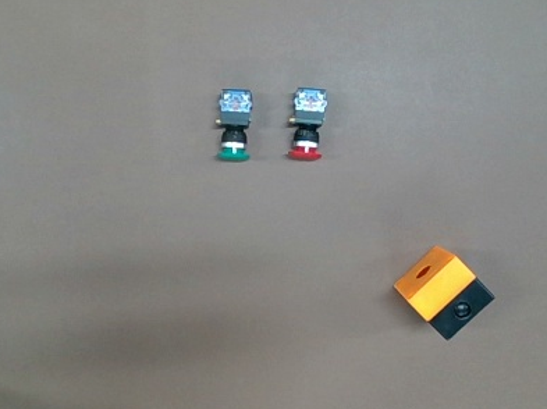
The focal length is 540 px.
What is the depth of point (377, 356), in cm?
67.4
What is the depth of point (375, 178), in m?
0.644
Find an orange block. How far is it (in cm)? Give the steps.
Pixel: (437, 278)
Endpoints: (411, 303), (458, 258)
Span in the image = √((458 - 411)² + (303 - 258)²) = 65 px
Actual span ≈ 7.0 cm
Distance = focal length · actual span / span in the image = 540 · 7.0 / 65 = 58.2 cm
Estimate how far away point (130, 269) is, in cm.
66.5
